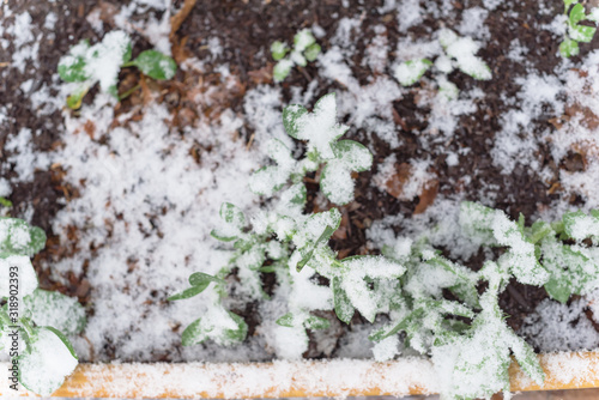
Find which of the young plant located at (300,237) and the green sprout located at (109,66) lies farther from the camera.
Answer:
The green sprout.
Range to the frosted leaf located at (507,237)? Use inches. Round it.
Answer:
21in.
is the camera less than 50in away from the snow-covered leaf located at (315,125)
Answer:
Yes.
